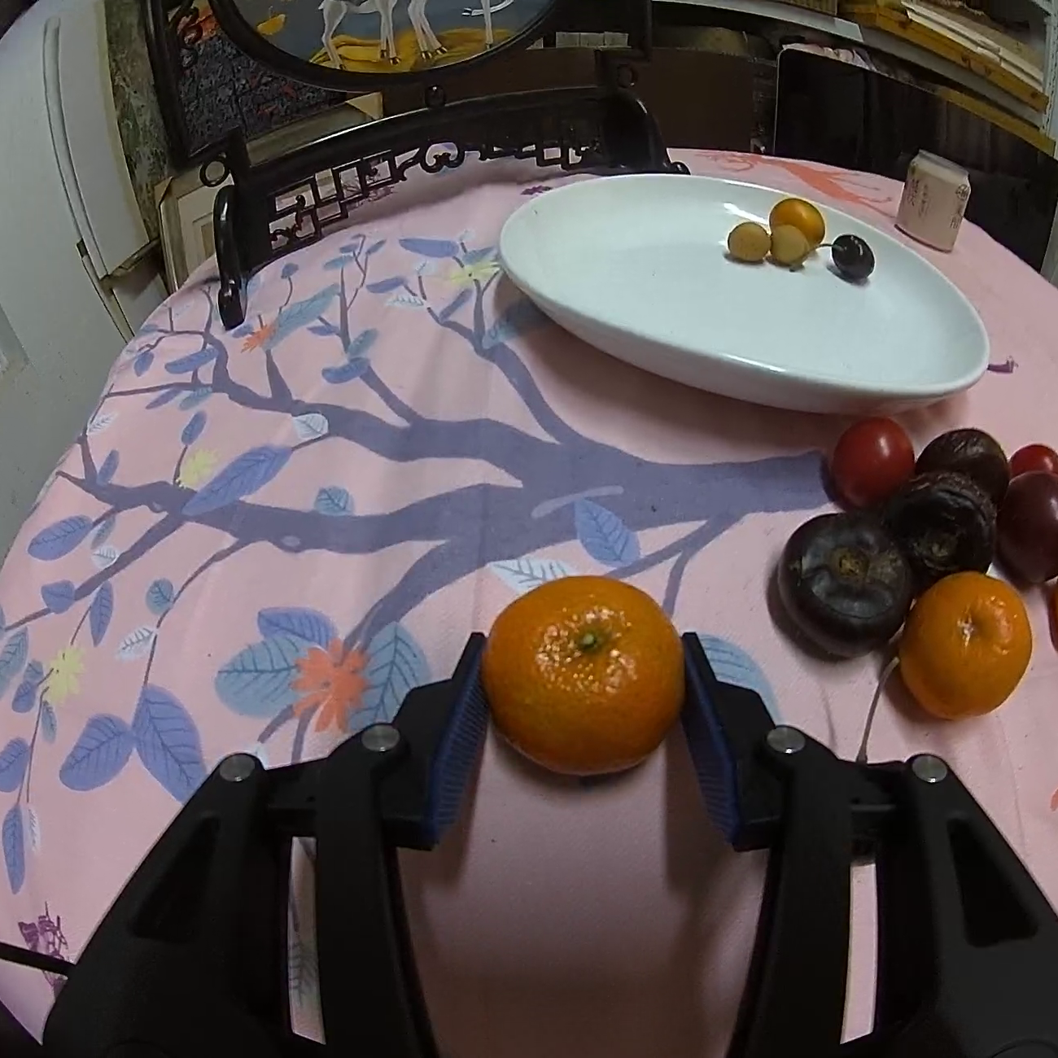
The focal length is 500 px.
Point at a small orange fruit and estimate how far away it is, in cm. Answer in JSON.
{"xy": [583, 662], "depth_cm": 9.6}
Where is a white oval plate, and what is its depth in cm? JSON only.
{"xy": [623, 259], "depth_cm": 25.3}
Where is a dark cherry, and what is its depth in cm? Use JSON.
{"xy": [850, 251], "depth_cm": 24.0}
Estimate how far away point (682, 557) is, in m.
0.147
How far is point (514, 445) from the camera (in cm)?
17.4
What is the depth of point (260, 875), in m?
0.048
